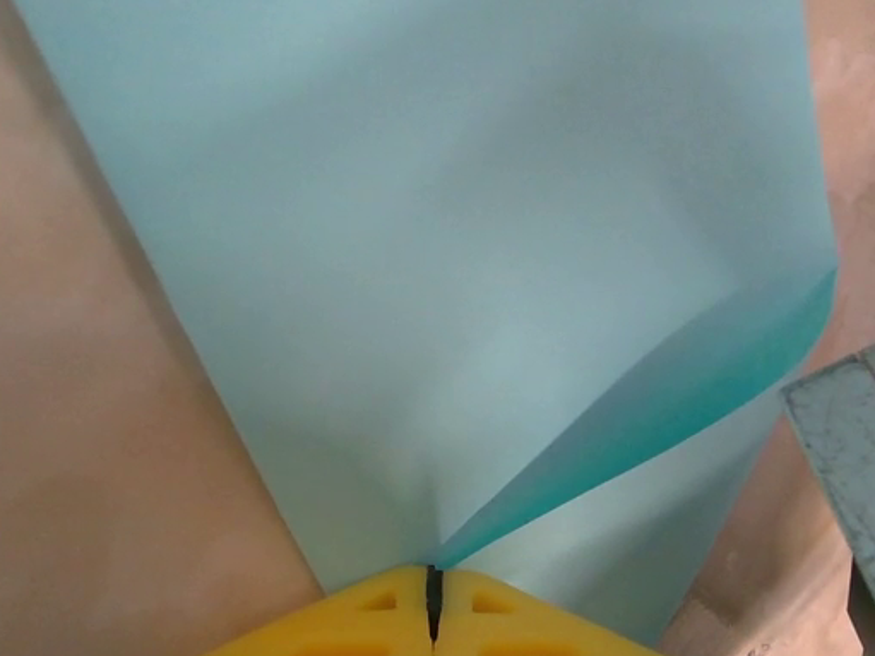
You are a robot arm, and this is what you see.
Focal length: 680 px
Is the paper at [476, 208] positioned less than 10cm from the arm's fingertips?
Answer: yep
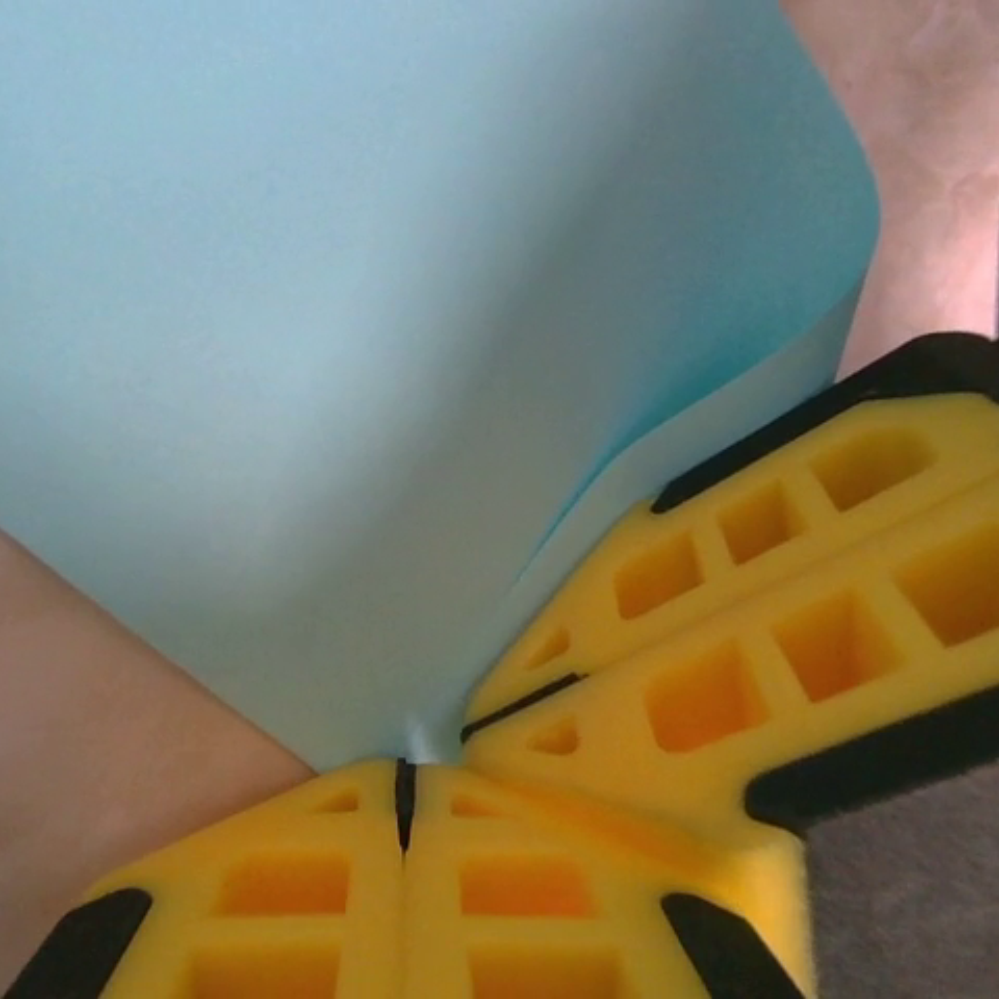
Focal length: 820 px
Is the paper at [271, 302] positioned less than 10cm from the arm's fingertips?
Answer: yep
